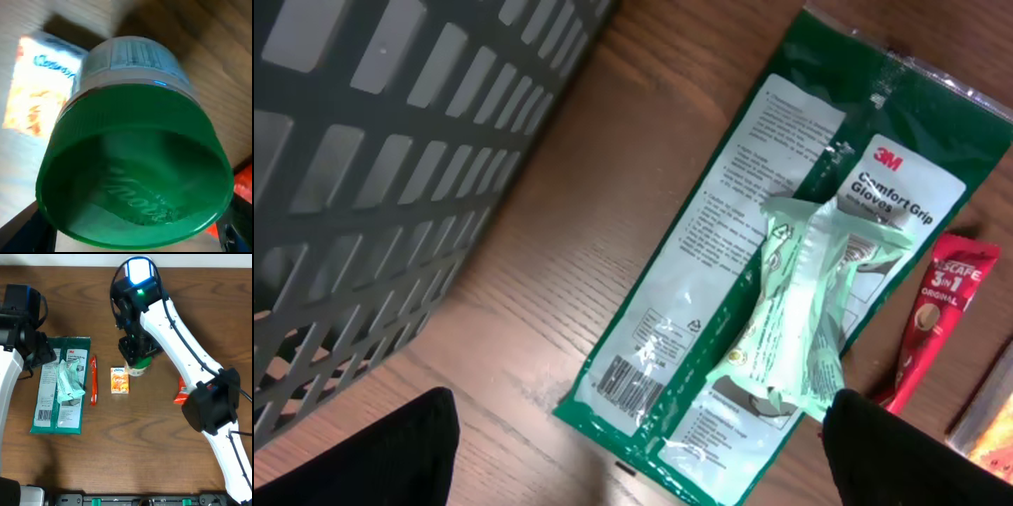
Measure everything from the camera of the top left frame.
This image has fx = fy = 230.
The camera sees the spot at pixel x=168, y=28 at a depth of 154 millimetres.
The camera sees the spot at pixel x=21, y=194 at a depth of 259 millimetres.
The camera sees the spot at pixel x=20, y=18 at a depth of 157 millimetres.
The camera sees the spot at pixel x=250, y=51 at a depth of 159 millimetres.
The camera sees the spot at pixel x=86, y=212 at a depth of 84 millimetres.
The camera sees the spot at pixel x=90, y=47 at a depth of 165 millimetres.
